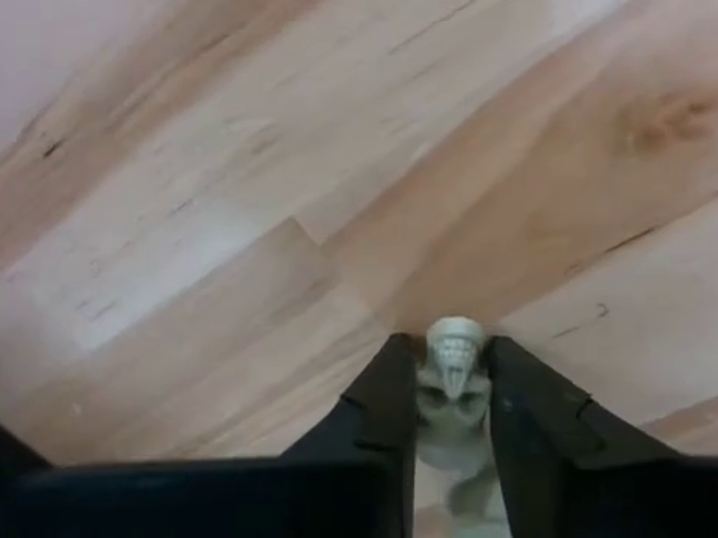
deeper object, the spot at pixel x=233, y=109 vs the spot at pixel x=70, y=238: the spot at pixel x=70, y=238
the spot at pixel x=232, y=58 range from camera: 8.9 cm
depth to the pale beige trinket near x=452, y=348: 10.4 cm
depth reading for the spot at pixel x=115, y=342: 12.7 cm
